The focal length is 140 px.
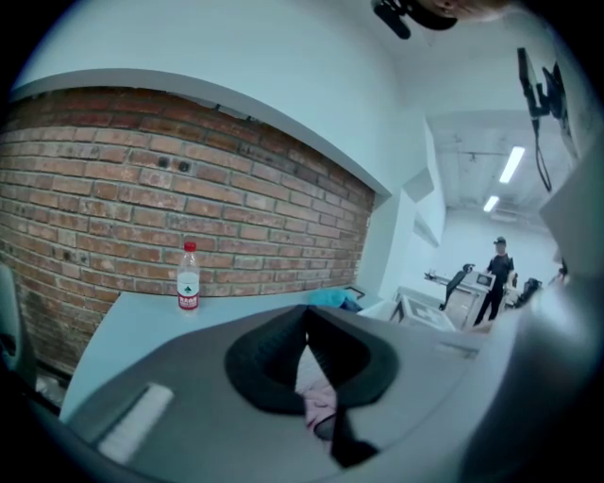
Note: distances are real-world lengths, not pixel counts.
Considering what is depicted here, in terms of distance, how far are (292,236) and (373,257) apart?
627 mm

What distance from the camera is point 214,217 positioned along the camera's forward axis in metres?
0.433

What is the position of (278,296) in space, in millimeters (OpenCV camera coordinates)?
(-110, 271, 613)

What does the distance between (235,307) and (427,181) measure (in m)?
1.331

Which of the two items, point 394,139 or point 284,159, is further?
point 394,139

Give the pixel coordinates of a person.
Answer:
(499, 275)

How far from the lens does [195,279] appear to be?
0.330 metres

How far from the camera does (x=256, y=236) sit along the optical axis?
0.530m

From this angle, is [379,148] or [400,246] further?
[400,246]

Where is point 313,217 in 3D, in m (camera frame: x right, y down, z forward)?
(0.050, -0.094, 0.673)

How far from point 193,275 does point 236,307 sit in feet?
0.691

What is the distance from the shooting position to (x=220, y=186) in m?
0.424

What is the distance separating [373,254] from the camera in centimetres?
92.3

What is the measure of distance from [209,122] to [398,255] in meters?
1.279

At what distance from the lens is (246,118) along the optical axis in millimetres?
413

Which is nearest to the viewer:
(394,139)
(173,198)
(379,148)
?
(173,198)

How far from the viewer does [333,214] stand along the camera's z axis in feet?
2.451

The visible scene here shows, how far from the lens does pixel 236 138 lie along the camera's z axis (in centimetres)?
41.5
